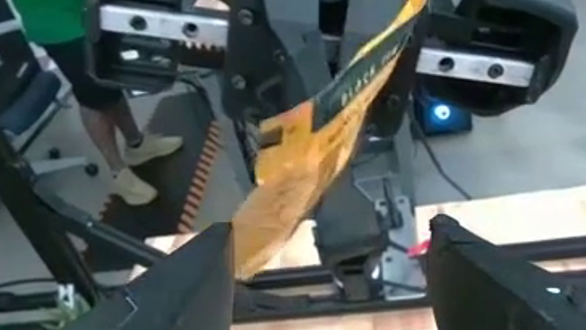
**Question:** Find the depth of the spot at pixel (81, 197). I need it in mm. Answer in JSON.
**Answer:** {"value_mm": 2533}

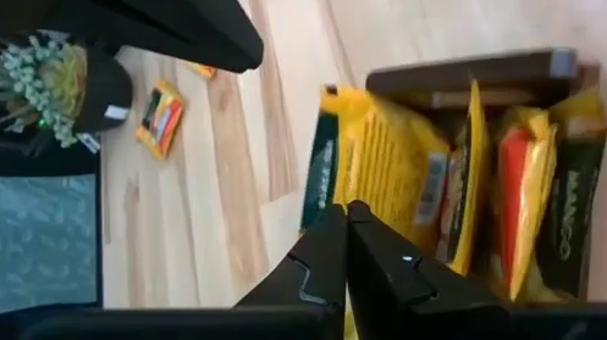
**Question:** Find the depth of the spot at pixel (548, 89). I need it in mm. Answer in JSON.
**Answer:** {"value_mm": 112}

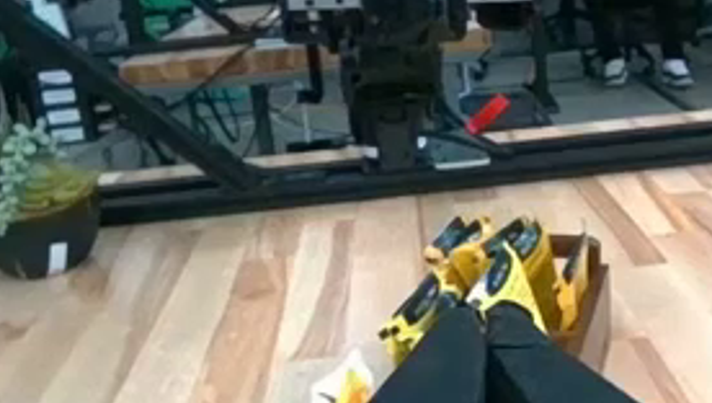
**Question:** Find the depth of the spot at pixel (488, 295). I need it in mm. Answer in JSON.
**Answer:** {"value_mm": 369}

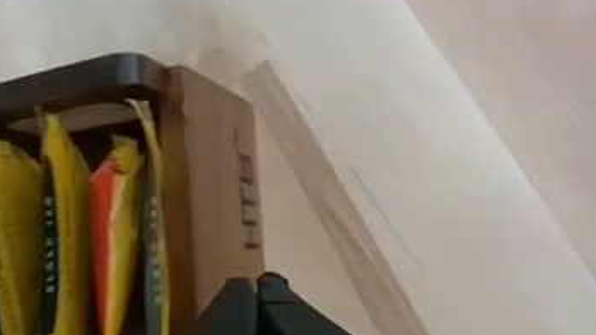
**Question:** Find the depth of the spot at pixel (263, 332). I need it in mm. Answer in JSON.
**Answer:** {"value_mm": 87}

